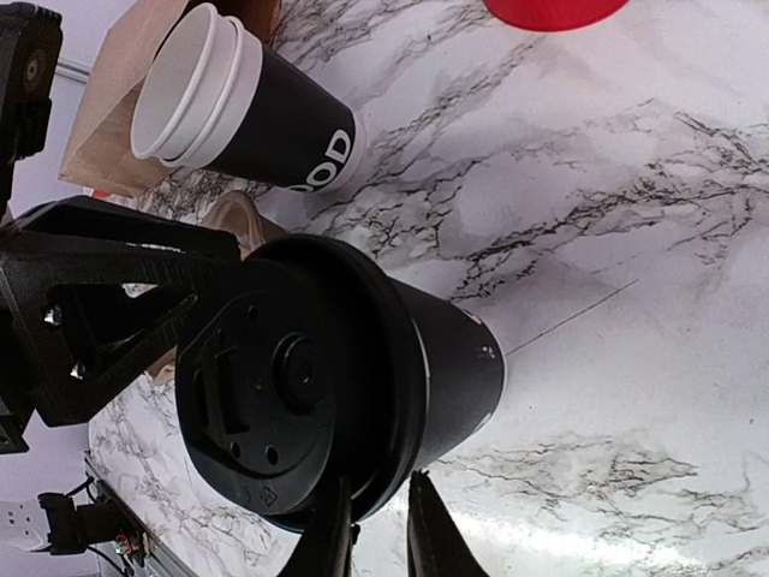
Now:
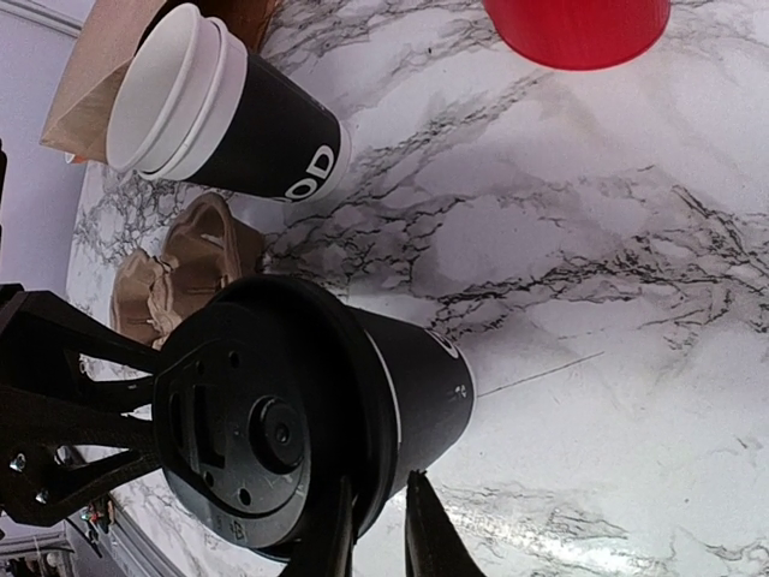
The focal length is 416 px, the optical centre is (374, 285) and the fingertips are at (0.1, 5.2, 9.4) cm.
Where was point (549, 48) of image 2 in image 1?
[539, 15]
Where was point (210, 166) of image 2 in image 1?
[232, 149]
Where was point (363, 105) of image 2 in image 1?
[372, 95]
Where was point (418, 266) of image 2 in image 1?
[443, 230]
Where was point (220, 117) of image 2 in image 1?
[240, 99]
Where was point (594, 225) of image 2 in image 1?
[606, 161]
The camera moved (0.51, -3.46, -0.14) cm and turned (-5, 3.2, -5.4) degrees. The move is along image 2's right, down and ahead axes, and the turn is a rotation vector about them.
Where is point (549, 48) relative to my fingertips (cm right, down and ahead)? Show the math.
Same point in image 1: (539, 15)
Lens distortion: too large to triangulate
Depth by eye: about 16.7 cm
Right of the camera: about 8.5 cm
Down from the camera: about -11.5 cm
From the fingertips = (right, down, depth) - fingertips = (8.5, -11.5, 16.7) - (0.1, 5.2, 9.4) = (8.4, -16.7, 7.3) cm
Between the fingers? no
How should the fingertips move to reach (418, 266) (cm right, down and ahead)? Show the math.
Same point in image 1: (443, 230)
Lens distortion: small
Corrected for the turn = (443, 230) rotated by (5, -3.2, 5.4) degrees = (427, 199)
Parallax in y = 199 - 266 = -67 px
Pixels from centre = 199 - 285 = -86 px
Depth = (focal length * move down - pixels from centre * move ahead) / parallax = (416 * (-3.46) - (-86) * (-0.14)) / (-67) = (-1439.36 - 12.04) / (-67) = -1451.4 / (-67) = 21.7 cm
Right of the camera = (x - centre x) * depth / focal length = (418 - 374) * 21.7 / 416 = 2.3 cm
Down from the camera = (y - centre y) * depth / focal length = (266 - 285) * 21.7 / 416 = -1.0 cm
From the fingertips = (right, down, depth) - fingertips = (2.3, -1.0, 21.7) - (0.1, 5.2, 9.4) = (2.2, -6.2, 12.3) cm
Between the fingers? no
